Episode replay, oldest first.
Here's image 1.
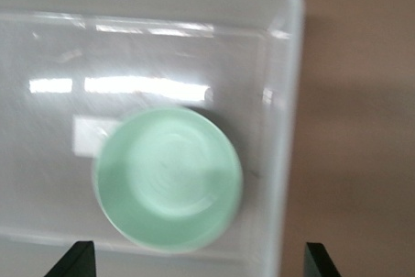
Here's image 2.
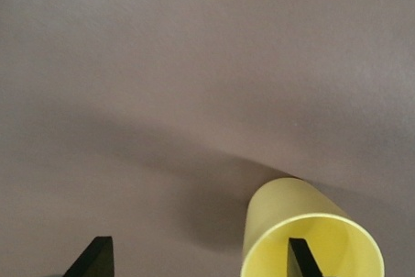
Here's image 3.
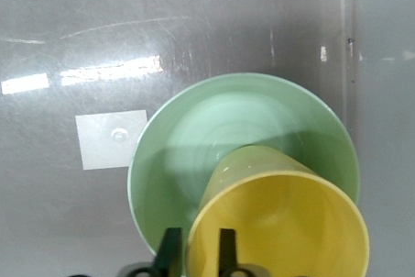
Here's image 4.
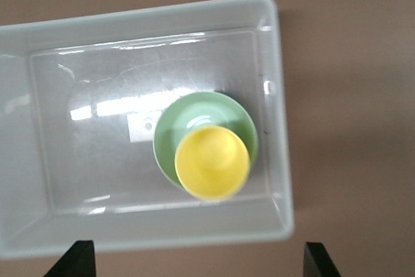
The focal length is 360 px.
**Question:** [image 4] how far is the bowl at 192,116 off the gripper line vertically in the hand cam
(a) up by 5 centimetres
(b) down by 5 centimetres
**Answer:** (a)

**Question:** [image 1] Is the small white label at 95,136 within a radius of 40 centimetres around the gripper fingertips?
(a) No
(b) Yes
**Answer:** (b)

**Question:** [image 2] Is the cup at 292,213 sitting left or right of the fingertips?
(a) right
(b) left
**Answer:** (a)

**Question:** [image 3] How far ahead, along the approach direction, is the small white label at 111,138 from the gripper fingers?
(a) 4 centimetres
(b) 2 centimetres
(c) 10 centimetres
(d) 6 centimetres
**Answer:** (d)

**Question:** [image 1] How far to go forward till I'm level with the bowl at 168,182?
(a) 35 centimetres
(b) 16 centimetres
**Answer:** (b)

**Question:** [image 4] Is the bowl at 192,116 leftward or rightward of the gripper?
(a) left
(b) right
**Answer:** (a)

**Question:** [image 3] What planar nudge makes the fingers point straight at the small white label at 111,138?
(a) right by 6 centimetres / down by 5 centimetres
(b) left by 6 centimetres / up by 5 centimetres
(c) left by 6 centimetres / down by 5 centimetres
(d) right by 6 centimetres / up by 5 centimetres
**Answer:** (b)

